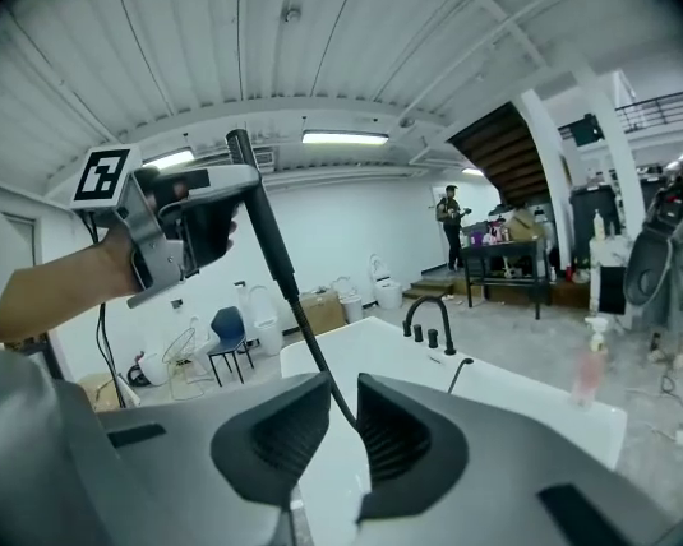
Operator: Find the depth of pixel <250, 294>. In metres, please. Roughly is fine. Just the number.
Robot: 2.76
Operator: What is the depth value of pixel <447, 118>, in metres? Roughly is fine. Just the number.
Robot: 2.24
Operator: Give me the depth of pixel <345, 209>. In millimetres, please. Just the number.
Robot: 3502
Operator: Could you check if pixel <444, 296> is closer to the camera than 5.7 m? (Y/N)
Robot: Y
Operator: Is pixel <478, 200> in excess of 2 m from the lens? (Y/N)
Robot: Y
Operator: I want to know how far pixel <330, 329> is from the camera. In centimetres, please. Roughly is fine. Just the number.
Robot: 259
